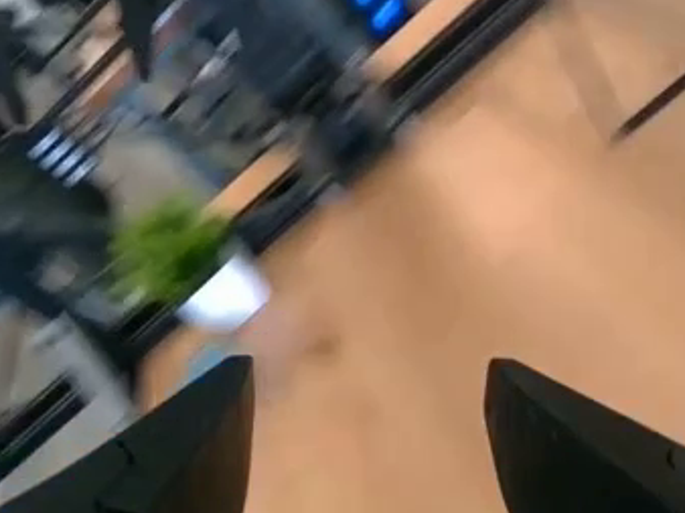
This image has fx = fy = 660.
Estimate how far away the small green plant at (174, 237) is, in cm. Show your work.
Actual span: about 9.8 cm
Endpoints: (144, 297), (191, 204)
Apparent span = sqrt((191 - 144)^2 + (297 - 204)^2) = 104 px
Distance = focal length * actual span / apparent span = 660 * 9.8 / 104 = 62.2 cm
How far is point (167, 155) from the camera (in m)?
2.216
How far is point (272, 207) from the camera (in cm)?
72.9
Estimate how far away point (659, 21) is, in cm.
54.5
